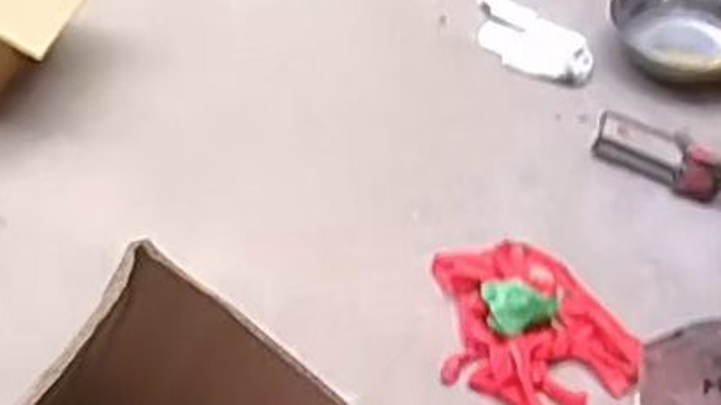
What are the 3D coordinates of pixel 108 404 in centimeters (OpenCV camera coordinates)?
(-19.9, 16.1, 86.3)

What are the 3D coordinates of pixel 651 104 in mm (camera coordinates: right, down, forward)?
(631, -212, 2306)

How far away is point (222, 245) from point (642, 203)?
2.701ft

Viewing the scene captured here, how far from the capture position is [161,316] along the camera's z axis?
2.294 ft

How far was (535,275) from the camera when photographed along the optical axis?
195.1cm

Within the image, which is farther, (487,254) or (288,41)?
(288,41)

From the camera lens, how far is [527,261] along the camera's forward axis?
6.478 ft

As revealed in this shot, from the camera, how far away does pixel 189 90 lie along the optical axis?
7.350ft

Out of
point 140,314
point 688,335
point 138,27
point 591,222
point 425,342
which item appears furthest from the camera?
point 138,27

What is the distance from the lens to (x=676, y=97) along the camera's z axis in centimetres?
233.9

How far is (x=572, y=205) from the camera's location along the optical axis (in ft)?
6.85

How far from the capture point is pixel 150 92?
2236 mm

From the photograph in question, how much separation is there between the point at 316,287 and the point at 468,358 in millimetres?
339

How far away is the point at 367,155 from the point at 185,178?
36.9 centimetres

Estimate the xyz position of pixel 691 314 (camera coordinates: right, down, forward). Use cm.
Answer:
(59.8, 20.2, 189.8)

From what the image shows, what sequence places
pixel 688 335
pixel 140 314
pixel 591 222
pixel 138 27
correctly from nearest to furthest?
pixel 140 314 < pixel 688 335 < pixel 591 222 < pixel 138 27

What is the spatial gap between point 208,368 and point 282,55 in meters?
1.65

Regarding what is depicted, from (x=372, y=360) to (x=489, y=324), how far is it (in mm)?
209

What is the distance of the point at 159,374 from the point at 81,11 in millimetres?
1629

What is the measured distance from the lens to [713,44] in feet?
7.61

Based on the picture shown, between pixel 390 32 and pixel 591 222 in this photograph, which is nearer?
pixel 591 222

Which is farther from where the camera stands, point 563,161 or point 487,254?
point 563,161

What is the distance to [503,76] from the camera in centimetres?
229.9
